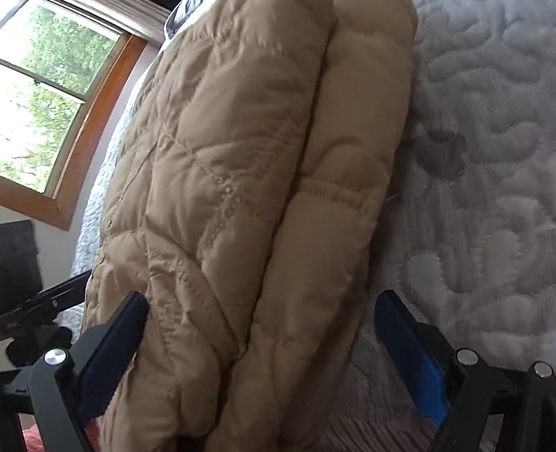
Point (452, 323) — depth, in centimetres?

9

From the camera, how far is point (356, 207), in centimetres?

9

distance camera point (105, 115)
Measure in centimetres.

155

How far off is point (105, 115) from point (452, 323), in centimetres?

196

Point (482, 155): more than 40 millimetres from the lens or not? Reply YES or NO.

YES

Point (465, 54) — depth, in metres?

0.11

